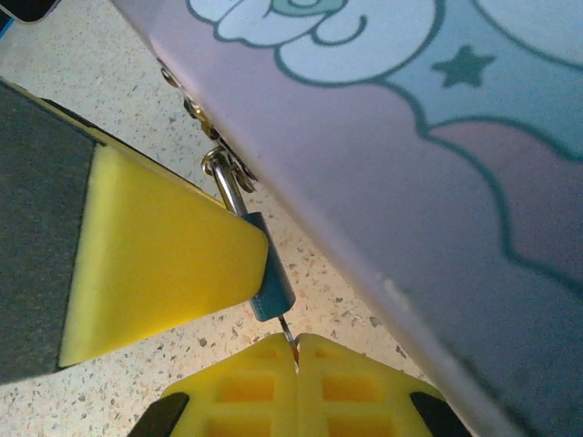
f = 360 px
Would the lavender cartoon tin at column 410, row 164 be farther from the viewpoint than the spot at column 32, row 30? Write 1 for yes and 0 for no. 0
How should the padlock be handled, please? Hold its body steady and avoid forcing it.
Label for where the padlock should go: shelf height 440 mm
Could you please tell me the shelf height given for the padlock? The shelf height given is 440 mm.
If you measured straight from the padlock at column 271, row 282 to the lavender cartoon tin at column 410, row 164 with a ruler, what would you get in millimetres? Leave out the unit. 44
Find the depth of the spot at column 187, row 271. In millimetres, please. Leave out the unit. 65
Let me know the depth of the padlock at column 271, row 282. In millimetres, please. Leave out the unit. 82
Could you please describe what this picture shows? Yellow gripper fingers are at a thin metal piece sticking out of a small teal padlock, beside a pastel box with cartoon artwork on a speckled surface.
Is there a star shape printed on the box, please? Yes, there is.
